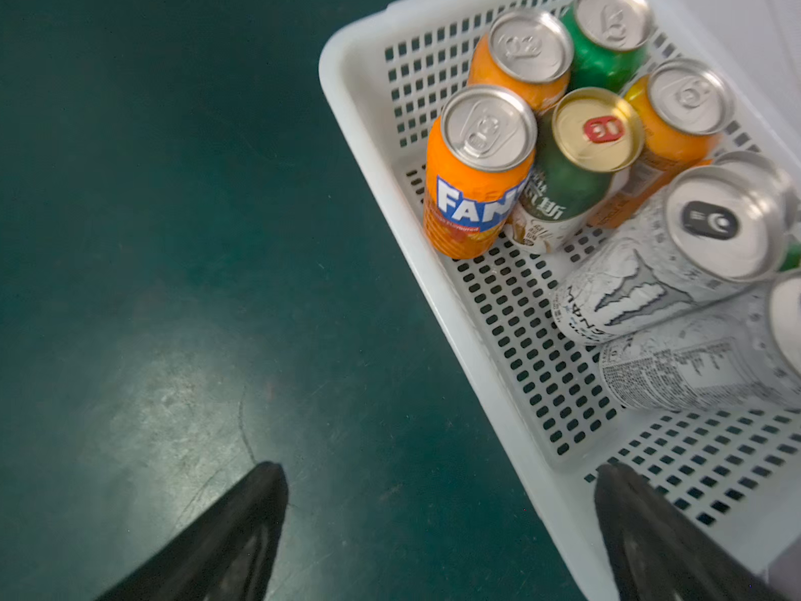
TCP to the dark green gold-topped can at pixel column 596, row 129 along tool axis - 17 centimetres
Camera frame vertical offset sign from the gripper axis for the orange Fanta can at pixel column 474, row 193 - up
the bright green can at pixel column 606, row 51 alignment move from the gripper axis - right: 12 centimetres and up: 12 centimetres
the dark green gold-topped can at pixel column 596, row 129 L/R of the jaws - right
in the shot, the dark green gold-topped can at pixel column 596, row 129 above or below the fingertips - above
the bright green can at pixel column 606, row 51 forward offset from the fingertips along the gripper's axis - 22 centimetres
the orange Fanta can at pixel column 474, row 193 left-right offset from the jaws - right: 2 centimetres
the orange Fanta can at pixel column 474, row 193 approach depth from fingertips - 14 centimetres
